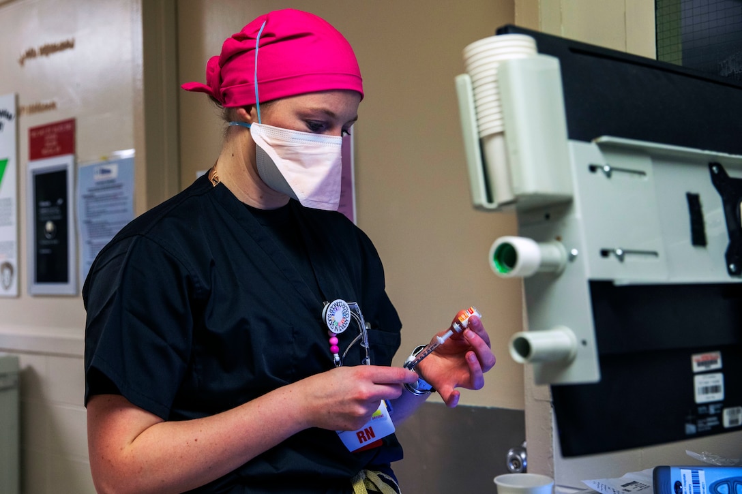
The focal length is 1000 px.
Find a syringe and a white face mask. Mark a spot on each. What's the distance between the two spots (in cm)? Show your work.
Syringe: at (441, 339), depth ~ 130.2 cm
White face mask: at (298, 163), depth ~ 132.5 cm
Offset in the image plane ~ 29.7 cm
Depth offset = 132.5 - 130.2 = 2.3 cm
Total distance = sqrt(offset in the image plane**2 + depth offset**2) = sqrt(29.7**2 + 2.3**2) = 29.8 cm
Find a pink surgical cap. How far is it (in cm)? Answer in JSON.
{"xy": [280, 60], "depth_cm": 130.5}
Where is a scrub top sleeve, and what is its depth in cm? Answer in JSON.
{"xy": [140, 323], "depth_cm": 118.6}
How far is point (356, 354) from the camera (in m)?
1.35
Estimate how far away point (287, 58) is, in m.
1.30
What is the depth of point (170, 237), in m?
1.24
